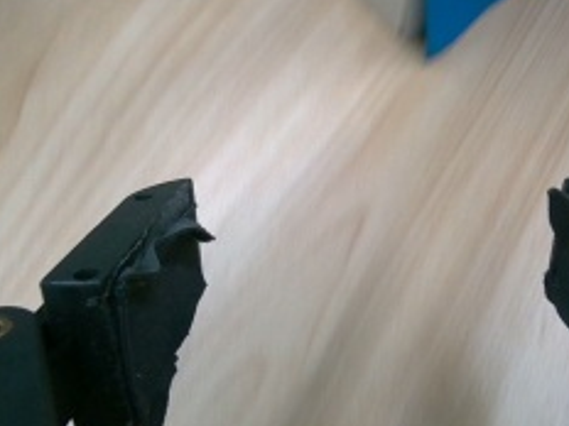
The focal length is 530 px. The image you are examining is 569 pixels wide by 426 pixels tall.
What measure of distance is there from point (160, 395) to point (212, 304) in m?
0.057

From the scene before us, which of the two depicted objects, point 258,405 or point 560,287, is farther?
point 258,405

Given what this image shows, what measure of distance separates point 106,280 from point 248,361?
0.070 metres

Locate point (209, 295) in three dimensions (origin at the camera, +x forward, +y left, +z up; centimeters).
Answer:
(14.5, 2.0, -2.2)

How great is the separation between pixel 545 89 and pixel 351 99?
0.062 m

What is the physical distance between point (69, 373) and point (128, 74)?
13.4 cm

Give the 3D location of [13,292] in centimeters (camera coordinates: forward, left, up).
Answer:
(15.4, 7.4, -2.2)

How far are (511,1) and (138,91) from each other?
0.133 m

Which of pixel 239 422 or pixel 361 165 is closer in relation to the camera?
pixel 239 422

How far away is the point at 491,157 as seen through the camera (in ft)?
0.502

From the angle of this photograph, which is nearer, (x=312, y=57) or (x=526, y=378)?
(x=526, y=378)

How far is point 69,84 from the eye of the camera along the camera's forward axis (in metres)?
0.189

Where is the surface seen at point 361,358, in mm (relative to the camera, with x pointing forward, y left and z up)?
(131, -19, -36)

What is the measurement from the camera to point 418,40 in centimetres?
17.9

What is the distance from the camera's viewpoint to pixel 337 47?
0.182 metres

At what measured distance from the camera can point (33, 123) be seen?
18.3 cm

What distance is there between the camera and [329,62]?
7.04 inches

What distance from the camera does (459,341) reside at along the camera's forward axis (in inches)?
5.10

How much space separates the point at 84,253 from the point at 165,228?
0.049 feet

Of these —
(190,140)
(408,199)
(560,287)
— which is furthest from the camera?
(190,140)

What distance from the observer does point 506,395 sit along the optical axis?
12.2cm

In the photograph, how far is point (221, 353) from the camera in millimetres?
137

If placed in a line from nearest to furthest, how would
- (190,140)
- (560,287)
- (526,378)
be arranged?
(560,287) → (526,378) → (190,140)
